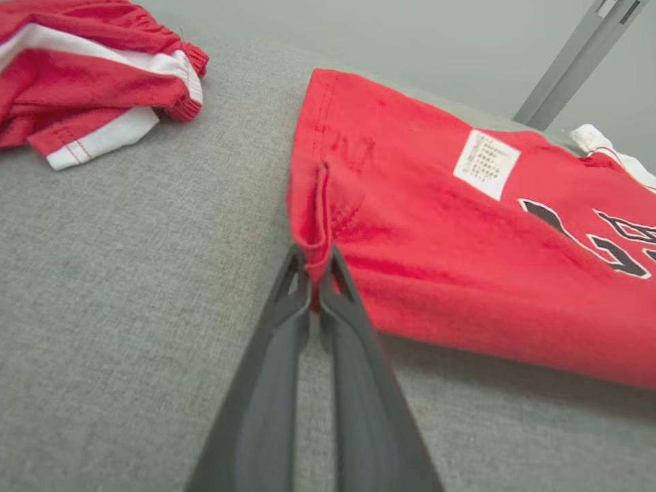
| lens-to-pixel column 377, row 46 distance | 59.5 cm |
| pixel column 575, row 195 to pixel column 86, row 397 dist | 30.1 cm |
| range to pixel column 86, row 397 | 10.2 cm |
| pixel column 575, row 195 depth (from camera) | 24.3 cm |
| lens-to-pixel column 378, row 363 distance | 6.7 cm |
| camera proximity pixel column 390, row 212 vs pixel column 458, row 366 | pixel column 458, row 366 |
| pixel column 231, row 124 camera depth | 20.7 cm |
